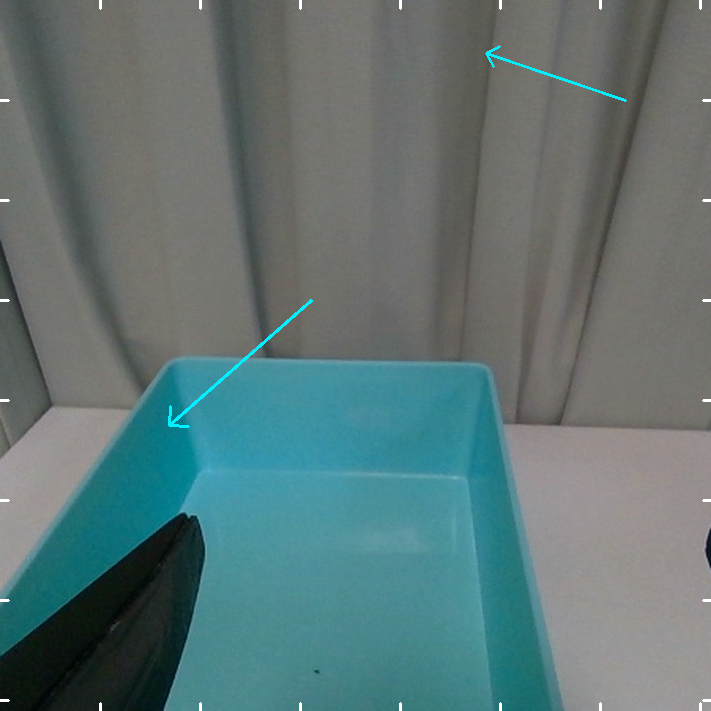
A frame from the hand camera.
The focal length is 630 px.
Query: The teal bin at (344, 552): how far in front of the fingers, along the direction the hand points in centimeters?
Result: roughly 24.6 centimetres
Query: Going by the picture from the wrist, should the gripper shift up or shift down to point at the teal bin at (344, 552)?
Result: down
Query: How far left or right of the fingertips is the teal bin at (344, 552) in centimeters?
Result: left 4.0 centimetres
